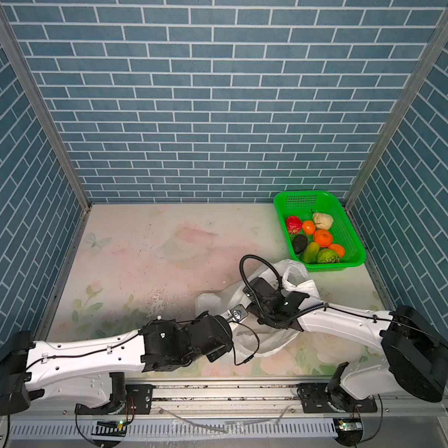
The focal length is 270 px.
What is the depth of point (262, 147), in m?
1.059
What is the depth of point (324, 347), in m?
0.847
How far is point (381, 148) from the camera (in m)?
1.040
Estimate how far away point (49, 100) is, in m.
0.923
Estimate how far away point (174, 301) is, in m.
0.943
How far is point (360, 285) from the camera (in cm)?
97.5
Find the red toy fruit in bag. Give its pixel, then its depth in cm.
(294, 224), 108.5 cm
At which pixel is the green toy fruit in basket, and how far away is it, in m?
(324, 255), 0.986 m
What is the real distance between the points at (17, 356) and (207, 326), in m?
0.319
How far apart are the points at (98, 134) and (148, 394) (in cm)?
88.0
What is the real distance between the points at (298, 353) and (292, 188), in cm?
68.3
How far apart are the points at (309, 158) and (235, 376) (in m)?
0.833
